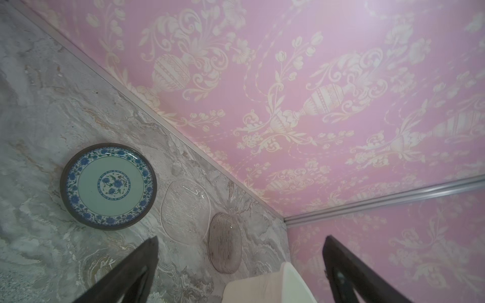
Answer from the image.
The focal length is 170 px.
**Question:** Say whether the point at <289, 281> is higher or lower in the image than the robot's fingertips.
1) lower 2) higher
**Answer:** 1)

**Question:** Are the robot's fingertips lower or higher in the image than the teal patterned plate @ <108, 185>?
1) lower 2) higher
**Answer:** 1)

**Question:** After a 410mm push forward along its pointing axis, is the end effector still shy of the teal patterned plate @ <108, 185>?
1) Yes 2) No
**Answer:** 2)

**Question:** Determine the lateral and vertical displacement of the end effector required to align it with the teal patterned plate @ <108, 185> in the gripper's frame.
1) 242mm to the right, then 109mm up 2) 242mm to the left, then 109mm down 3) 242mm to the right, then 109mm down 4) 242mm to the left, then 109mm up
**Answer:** 2)

